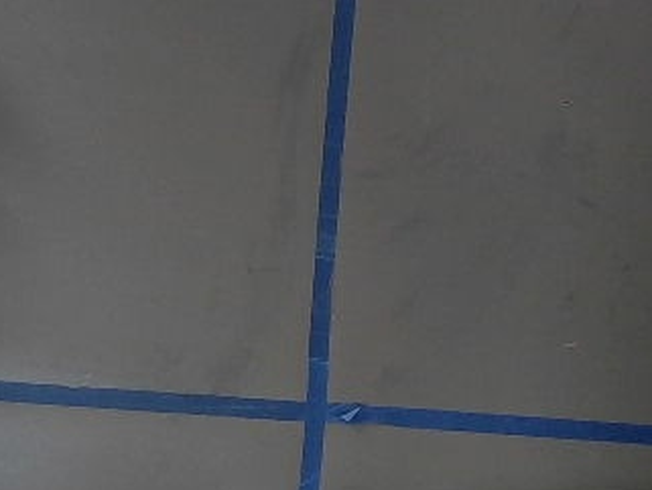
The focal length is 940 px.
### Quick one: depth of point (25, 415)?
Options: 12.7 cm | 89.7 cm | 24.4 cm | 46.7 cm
46.7 cm

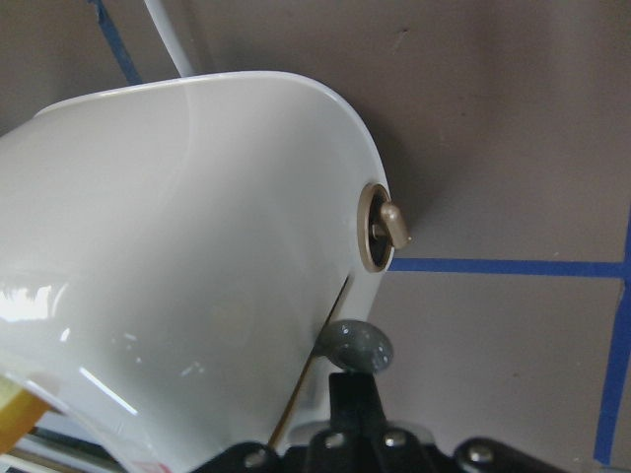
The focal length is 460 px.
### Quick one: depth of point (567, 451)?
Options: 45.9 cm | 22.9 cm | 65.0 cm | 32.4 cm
32.4 cm

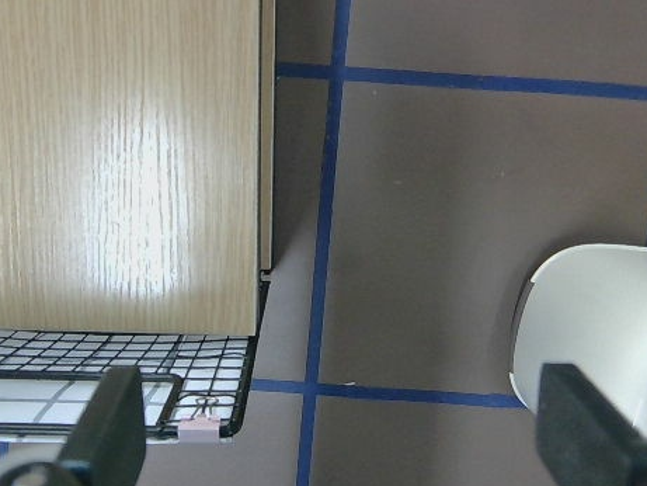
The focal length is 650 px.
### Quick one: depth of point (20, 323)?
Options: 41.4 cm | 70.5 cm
41.4 cm

